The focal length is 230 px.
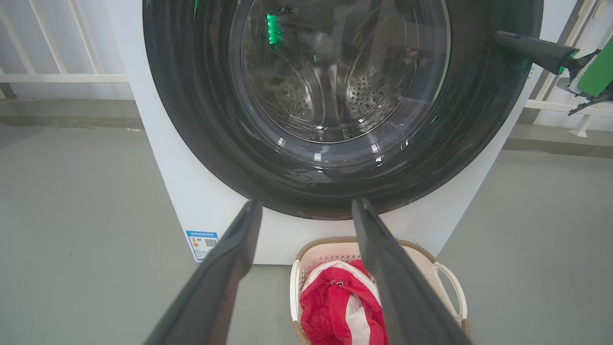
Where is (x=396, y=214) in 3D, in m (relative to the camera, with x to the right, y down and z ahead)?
(0.186, 0.062, 0.494)

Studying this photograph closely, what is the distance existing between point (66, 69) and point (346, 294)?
5.812ft

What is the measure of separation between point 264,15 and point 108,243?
2.504ft

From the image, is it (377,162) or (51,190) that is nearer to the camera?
(377,162)

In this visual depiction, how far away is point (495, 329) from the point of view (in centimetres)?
52.0

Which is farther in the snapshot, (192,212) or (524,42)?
(192,212)

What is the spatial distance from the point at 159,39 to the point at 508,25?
41.8 centimetres

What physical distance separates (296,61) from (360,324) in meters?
0.46

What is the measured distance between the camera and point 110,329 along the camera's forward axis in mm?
490

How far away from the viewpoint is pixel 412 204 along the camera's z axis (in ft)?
1.56

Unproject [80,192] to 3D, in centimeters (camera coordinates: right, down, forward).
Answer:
(-86.5, 2.5, 84.7)

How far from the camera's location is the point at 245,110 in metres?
0.37

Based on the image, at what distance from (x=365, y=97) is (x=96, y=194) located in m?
1.01

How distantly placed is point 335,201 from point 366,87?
19.8 centimetres

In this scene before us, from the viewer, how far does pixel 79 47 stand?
1.11 meters

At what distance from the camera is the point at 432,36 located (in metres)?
0.30

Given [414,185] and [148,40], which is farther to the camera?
[414,185]

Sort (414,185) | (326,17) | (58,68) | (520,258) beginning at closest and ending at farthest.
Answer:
(326,17)
(414,185)
(520,258)
(58,68)

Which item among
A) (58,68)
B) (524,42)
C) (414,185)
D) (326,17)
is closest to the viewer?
(524,42)

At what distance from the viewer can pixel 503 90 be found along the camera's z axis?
300mm

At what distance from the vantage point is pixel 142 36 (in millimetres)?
303

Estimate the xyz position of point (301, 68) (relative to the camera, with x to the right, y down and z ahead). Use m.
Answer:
(-0.010, -0.183, 0.363)

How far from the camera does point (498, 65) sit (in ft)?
0.94
